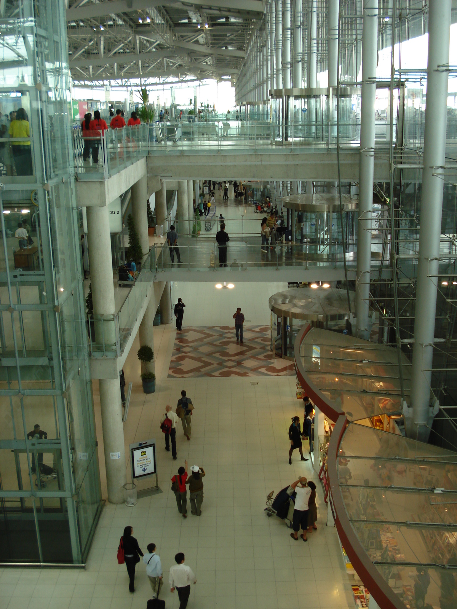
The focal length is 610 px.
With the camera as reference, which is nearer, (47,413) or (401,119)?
(47,413)

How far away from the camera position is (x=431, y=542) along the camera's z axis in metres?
6.09

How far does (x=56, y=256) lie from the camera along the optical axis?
31.4 feet

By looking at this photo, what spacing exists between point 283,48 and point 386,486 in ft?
94.8

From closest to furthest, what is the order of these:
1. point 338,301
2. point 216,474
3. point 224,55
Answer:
point 216,474
point 338,301
point 224,55

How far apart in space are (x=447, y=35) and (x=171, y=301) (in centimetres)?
1774

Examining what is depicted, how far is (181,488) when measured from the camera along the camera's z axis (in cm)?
1102

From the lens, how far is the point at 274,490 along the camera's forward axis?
12047 mm

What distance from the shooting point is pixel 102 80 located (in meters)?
67.3

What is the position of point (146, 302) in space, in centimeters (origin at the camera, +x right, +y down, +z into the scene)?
(-216, -6, 1596)

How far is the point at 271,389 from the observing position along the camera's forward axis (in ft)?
56.2

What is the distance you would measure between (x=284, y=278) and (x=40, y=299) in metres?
9.46

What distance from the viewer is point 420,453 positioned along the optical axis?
766cm

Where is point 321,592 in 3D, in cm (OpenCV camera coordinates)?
(142, 440, 930)

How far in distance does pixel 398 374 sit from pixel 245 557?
3.97 metres

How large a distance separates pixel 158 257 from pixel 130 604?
33.9ft

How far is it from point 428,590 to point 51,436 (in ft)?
21.4

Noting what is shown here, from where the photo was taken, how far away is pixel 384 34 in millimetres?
19906

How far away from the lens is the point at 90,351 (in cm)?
1104

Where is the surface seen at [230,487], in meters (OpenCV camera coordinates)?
(0.04, 3.67, 12.24)

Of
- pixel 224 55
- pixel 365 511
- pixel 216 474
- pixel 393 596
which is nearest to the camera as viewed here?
pixel 393 596

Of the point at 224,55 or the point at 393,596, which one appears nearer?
the point at 393,596

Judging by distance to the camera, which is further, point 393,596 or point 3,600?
point 3,600
